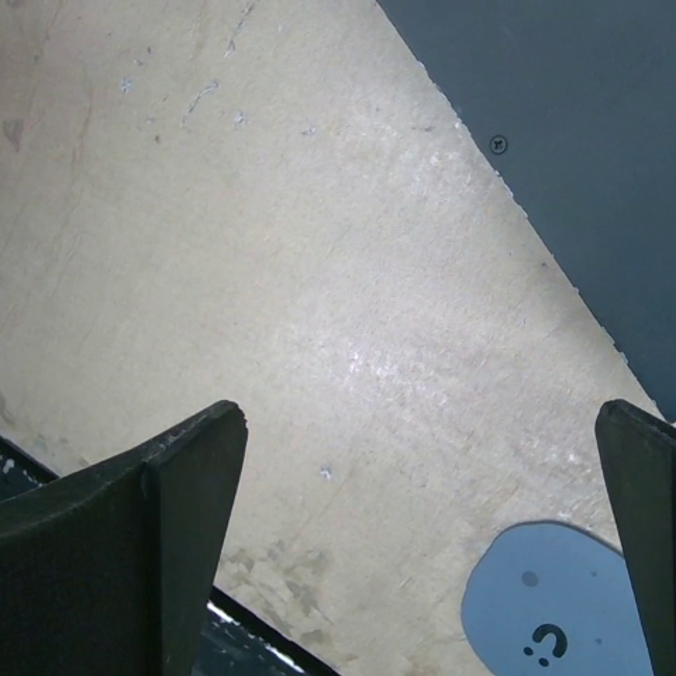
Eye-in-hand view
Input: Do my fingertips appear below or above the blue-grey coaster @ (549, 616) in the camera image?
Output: above
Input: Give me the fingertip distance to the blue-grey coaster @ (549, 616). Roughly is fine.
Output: around 15 centimetres
